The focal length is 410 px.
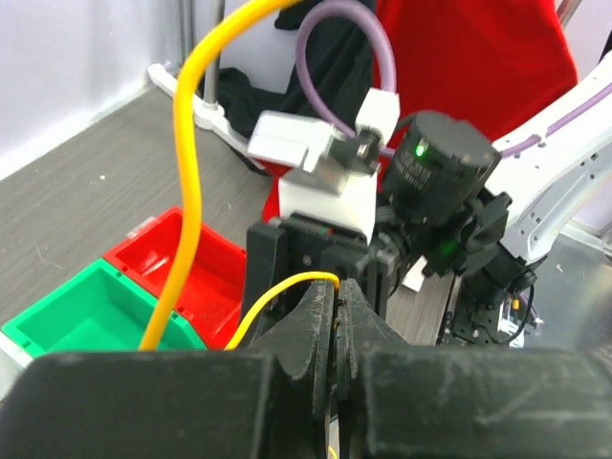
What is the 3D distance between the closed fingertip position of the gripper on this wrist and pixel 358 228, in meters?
0.077

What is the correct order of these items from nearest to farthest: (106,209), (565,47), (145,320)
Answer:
(565,47)
(145,320)
(106,209)

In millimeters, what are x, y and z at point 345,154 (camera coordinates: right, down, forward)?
(19, -36, 195)

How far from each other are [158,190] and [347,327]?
67.1 cm

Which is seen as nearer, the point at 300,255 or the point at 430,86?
the point at 300,255

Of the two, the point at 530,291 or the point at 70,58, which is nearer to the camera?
the point at 530,291

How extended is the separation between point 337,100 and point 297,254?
1.045ft

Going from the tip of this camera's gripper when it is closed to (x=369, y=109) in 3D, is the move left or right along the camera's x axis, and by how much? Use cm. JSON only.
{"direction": "right", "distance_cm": 2.5}

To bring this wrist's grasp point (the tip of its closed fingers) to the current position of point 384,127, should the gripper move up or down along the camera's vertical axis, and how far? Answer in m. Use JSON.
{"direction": "up", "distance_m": 0.073}

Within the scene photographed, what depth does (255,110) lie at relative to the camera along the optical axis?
0.855 m

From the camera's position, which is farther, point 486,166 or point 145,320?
point 145,320

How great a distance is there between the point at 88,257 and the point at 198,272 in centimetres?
15.2

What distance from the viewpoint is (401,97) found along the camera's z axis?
70.7 centimetres

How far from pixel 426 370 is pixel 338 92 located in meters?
0.525

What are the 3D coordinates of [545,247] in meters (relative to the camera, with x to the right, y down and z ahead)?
(0.322, 0.024, 0.529)

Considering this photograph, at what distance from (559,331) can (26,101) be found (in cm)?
93.4

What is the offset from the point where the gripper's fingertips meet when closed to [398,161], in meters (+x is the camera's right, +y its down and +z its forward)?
(0.049, -0.062, 0.110)

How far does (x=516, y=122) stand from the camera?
513 millimetres

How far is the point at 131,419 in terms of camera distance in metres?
0.032

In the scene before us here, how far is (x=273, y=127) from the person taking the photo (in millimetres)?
200

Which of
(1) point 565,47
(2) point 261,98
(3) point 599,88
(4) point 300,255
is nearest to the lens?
(4) point 300,255

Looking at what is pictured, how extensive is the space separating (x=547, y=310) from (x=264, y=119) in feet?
2.216

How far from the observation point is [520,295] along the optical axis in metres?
0.683

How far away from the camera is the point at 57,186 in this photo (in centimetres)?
67.8

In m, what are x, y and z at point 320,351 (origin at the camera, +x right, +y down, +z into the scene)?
(0.003, 0.024, 0.082)

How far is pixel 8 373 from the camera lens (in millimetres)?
480

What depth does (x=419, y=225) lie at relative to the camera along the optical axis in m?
0.281
